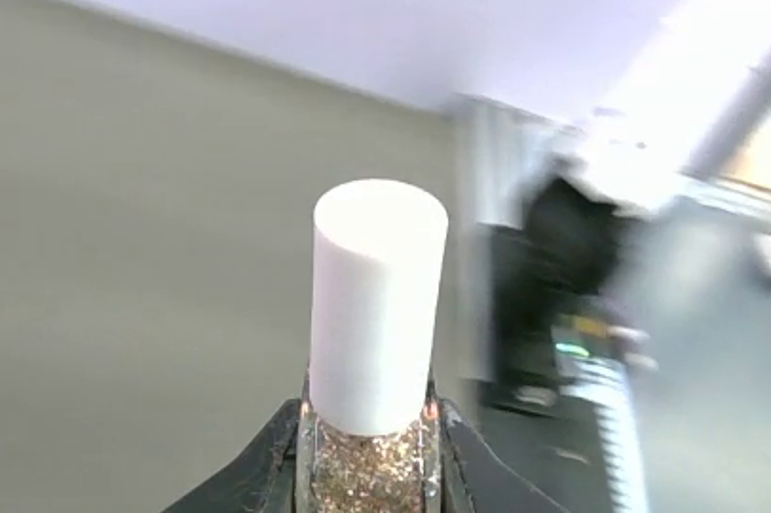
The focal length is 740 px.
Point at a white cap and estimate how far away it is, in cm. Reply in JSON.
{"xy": [378, 230], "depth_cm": 8.0}
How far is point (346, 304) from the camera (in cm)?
8.3
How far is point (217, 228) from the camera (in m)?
0.582
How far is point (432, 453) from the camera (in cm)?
10.4
